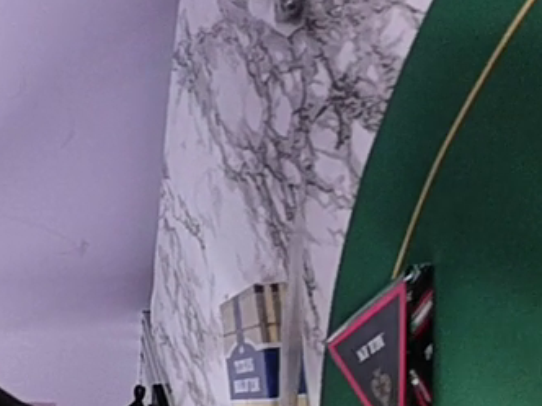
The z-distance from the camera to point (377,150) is 20.2 centimetres.
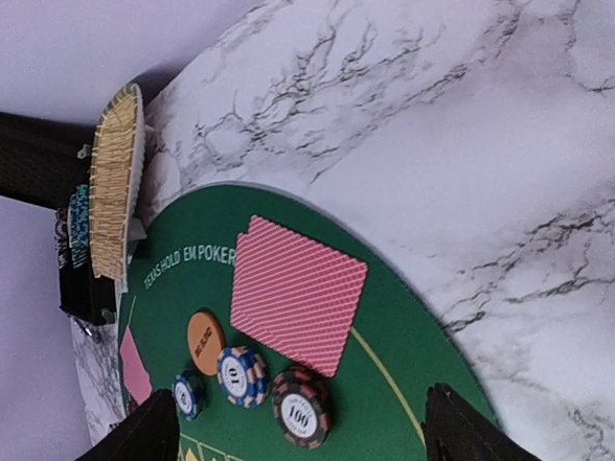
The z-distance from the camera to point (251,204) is 22.4 centimetres.
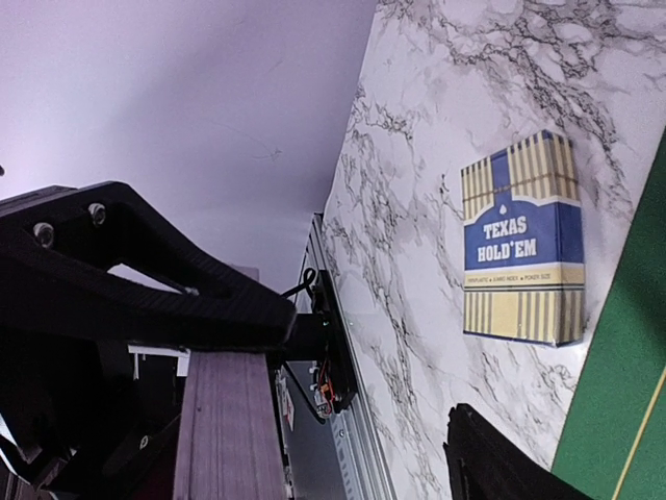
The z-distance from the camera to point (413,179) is 28.0 centimetres.
